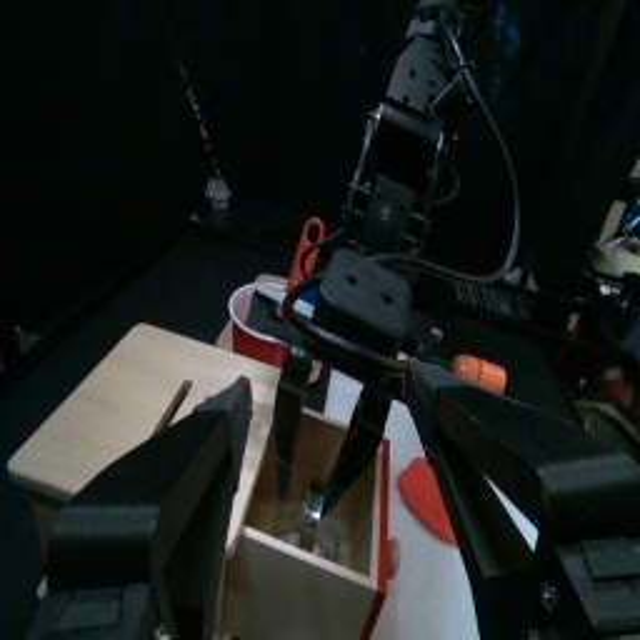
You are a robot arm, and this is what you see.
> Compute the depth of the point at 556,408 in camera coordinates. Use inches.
23.0 inches
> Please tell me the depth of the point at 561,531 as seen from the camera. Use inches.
2.8 inches
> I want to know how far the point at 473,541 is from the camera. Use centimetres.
10.5 centimetres
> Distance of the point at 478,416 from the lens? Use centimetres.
9.7 centimetres
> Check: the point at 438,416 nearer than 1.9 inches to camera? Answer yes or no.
no
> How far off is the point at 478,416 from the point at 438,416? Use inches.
0.9 inches
